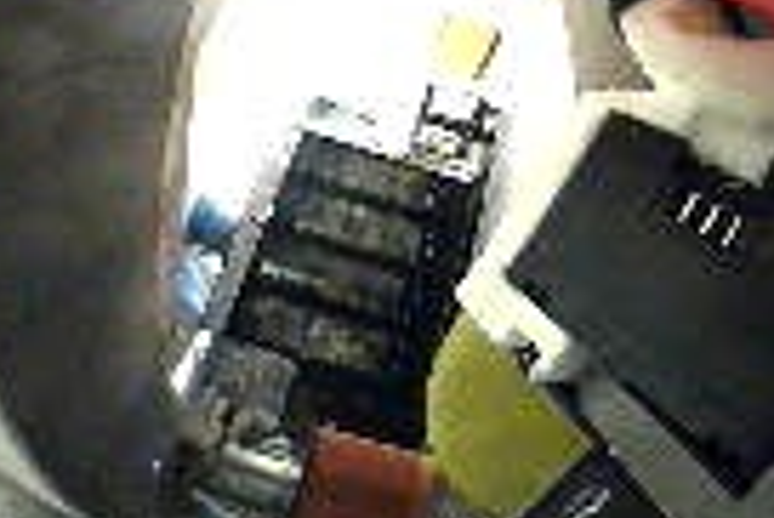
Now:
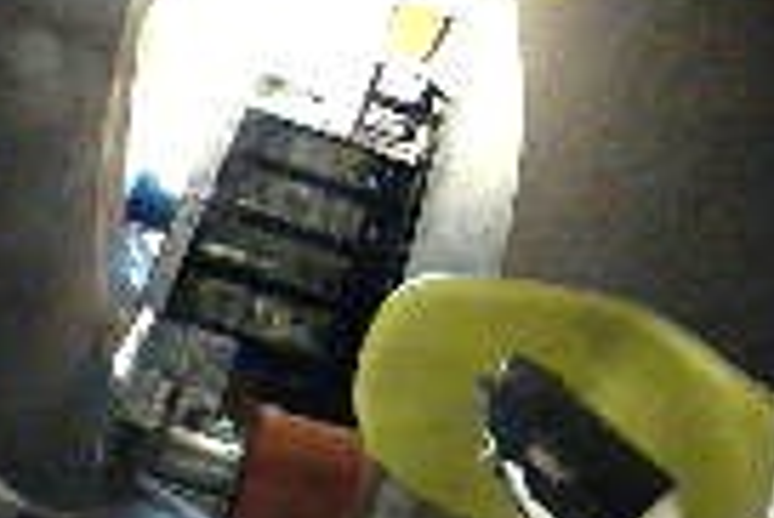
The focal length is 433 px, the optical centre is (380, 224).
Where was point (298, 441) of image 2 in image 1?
[358, 460]
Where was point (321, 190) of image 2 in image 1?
[377, 211]
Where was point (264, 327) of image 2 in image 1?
[321, 346]
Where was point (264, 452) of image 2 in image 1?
[323, 471]
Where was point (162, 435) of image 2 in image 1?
[217, 452]
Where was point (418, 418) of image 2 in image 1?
[484, 438]
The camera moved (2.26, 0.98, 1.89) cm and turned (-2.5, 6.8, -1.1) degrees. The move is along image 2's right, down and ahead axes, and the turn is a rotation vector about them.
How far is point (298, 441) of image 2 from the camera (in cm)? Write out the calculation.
Same point in image 1: (358, 460)
Lens distortion: too large to triangulate
Estimated depth ≈ 241.7 cm
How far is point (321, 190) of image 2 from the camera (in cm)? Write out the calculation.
Same point in image 1: (377, 211)
Lens distortion: small
Without the rotation = (377, 211) rotated by (2.5, -6.8, 1.1) degrees = (326, 191)
Disparity in x = 326 - 321 = 5 px, too small to triangulate
Estimated depth ≈ 357.1 cm
